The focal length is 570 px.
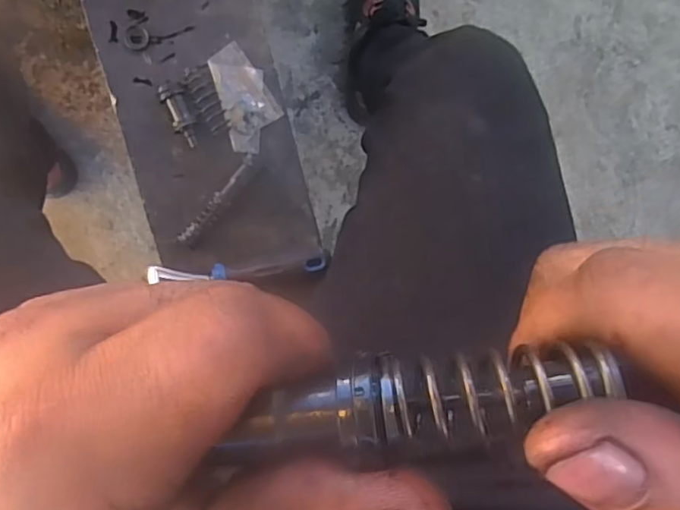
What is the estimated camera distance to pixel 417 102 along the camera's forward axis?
0.474m

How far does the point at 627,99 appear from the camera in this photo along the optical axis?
1.069 m

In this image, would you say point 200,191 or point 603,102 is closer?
point 200,191

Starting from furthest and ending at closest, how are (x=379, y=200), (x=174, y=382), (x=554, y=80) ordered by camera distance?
(x=554, y=80) > (x=379, y=200) > (x=174, y=382)

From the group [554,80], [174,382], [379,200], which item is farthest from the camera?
[554,80]

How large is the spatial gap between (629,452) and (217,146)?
0.421 meters

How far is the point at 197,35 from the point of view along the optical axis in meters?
0.458

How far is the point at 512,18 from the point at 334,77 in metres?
0.340

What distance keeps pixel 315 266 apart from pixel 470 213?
129mm

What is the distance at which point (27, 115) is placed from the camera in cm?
92.8

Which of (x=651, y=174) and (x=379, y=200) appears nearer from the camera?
(x=379, y=200)

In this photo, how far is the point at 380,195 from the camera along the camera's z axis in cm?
46.3

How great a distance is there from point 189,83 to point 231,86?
0.034 m

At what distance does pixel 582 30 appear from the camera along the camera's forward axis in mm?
1046

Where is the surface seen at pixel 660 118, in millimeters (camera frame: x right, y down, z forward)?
(589, -253, 1084)

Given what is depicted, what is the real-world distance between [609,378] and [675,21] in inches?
48.41

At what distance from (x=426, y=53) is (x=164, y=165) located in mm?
247

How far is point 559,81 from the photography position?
40.42 inches

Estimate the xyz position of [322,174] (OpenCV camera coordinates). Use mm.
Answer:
(-30, -138, 976)

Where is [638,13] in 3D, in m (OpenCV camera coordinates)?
(0.544, -0.442, 1.072)

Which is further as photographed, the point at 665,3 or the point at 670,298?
the point at 665,3

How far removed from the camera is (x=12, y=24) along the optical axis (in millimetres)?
881

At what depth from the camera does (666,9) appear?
108.6cm
